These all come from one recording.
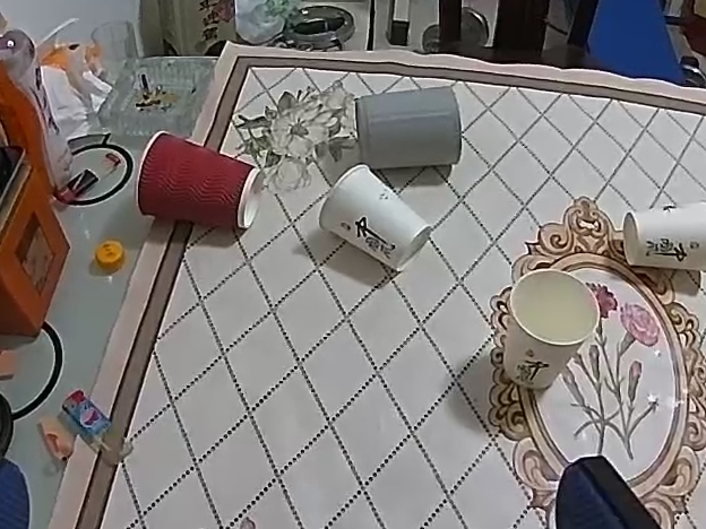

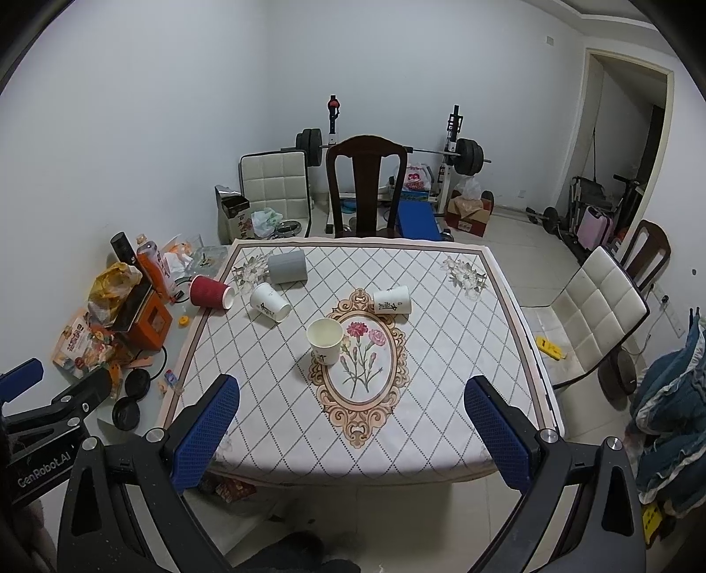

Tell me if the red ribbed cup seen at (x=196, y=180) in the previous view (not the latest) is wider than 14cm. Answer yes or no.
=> No
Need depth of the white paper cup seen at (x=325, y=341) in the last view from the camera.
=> Roughly 54.9cm
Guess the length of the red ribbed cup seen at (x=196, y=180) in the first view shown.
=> Roughly 11.7cm
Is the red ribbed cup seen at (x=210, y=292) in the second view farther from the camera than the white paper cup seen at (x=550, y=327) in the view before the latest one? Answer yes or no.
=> Yes
